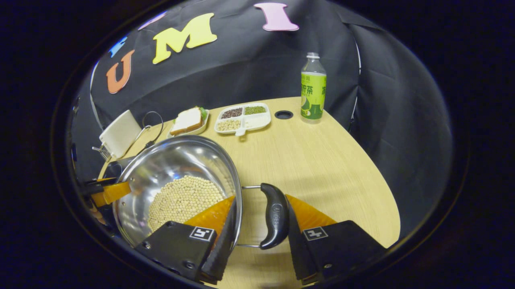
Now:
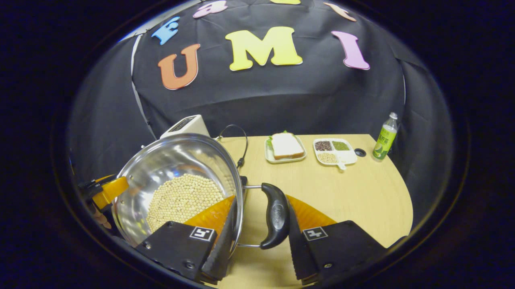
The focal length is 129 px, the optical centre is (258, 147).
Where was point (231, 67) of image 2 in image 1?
[154, 61]
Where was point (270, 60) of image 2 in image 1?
[186, 45]
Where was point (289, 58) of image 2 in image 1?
[203, 38]
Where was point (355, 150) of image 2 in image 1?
[278, 113]
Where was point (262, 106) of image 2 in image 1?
[181, 89]
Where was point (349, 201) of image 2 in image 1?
hidden
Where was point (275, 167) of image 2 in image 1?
hidden
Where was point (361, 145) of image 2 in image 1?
[289, 107]
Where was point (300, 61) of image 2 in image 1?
[214, 38]
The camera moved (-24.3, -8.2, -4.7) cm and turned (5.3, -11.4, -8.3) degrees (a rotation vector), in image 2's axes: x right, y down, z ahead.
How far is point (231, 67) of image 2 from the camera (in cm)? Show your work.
Same point in image 1: (154, 61)
Lens distortion: too large to triangulate
Estimated depth ≈ 51.7 cm
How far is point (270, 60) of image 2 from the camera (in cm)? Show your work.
Same point in image 1: (186, 45)
Lens distortion: too large to triangulate
Estimated depth ≈ 48.1 cm
